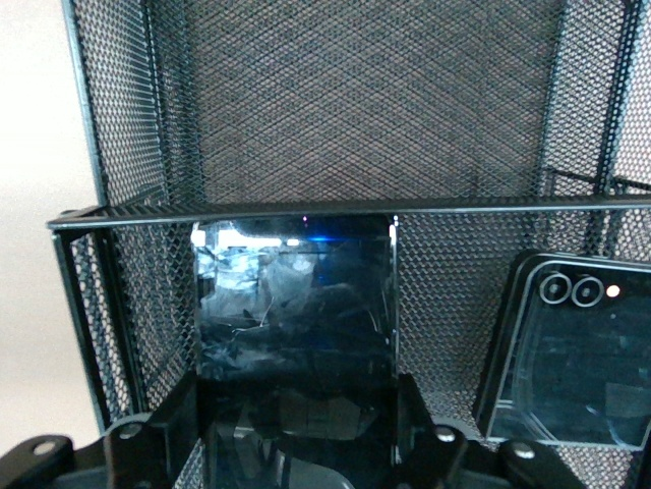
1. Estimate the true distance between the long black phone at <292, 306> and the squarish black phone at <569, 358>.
116mm
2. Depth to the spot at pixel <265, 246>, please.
129mm
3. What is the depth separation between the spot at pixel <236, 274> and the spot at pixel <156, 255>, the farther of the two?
40mm
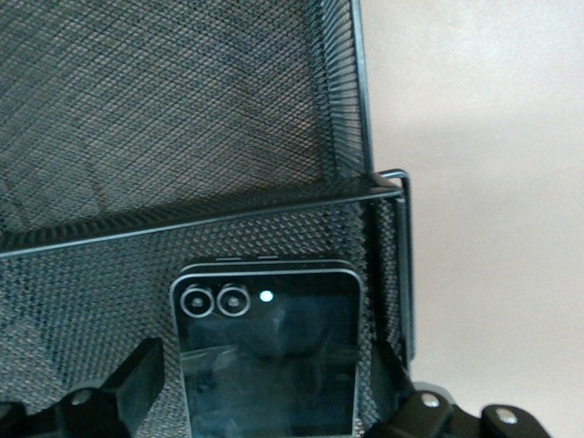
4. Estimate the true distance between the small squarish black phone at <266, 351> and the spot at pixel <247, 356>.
8mm
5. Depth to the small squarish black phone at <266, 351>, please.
136mm
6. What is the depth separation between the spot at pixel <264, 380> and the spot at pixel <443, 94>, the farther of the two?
114mm
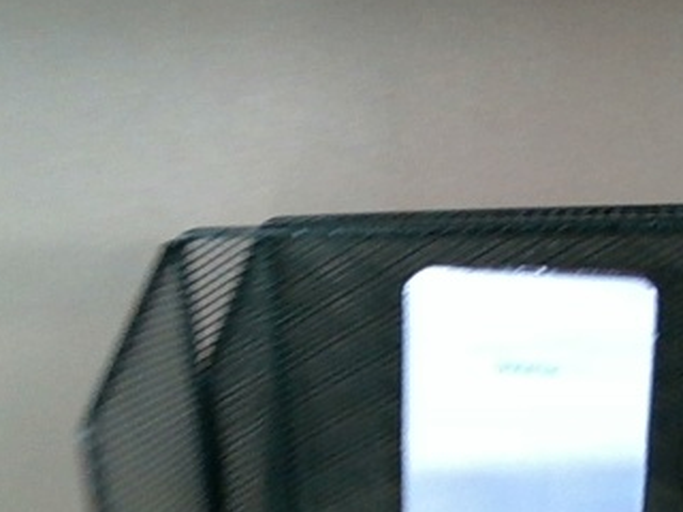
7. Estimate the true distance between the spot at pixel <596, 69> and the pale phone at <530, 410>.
139mm
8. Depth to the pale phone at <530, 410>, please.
241mm
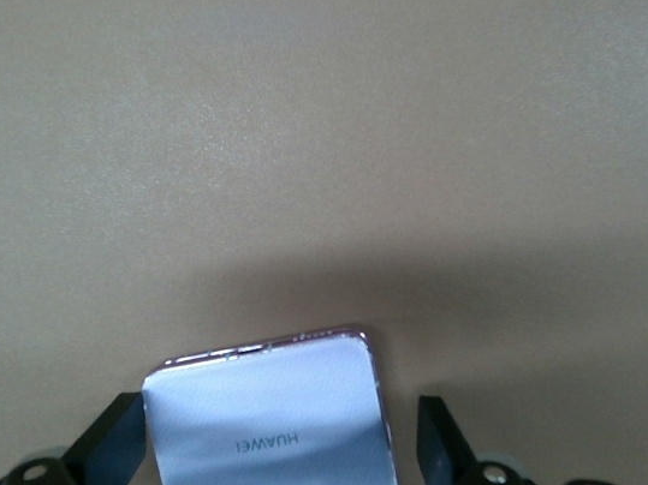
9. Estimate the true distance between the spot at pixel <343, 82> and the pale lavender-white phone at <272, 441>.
121mm
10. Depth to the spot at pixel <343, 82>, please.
159mm
